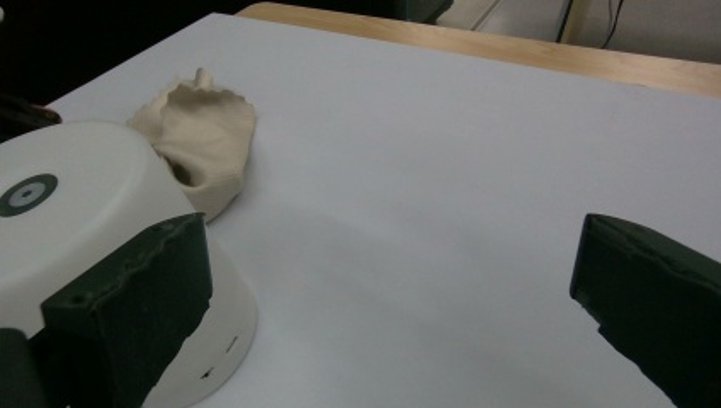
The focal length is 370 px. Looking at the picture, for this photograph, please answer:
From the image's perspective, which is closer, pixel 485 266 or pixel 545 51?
pixel 485 266

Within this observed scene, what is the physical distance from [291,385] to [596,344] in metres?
0.155

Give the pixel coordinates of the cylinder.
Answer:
(104,247)

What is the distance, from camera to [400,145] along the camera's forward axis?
300 mm

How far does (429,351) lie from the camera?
0.191 meters

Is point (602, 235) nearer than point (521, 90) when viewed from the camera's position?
Yes

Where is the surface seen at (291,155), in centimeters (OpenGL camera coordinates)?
(-5.7, 4.0, -31.1)

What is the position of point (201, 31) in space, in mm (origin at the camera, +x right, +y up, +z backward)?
(-219, 238, -508)

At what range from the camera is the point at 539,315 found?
0.196 metres

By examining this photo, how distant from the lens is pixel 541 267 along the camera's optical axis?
0.214 m

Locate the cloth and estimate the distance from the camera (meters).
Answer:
[204,138], 0.291 meters

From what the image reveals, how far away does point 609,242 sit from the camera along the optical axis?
0.074 metres

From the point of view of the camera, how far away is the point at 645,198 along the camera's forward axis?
0.775ft

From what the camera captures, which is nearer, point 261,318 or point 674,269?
point 674,269

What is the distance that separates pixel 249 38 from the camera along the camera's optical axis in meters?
0.478

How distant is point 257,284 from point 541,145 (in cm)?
22.9

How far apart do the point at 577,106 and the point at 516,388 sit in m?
0.239

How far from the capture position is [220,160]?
276 millimetres

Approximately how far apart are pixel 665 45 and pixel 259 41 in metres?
1.635
